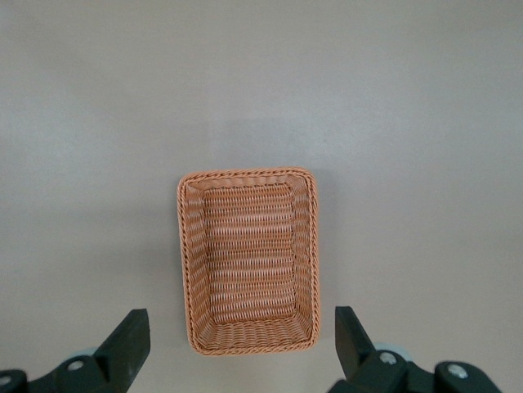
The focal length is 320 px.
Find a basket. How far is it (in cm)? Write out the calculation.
Location: (249, 220)
Endpoints: (245, 169), (256, 352)
Size in the image = sqrt((256 - 245)**2 + (352 - 169)**2) = 183 px
Physical size ~ 33.7 cm
Distance = focal length * physical size / size in the image = 320 * 33.7 / 183 = 58.9 cm
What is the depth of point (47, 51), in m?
0.579
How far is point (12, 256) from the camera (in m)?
0.616
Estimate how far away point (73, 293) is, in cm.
62.6
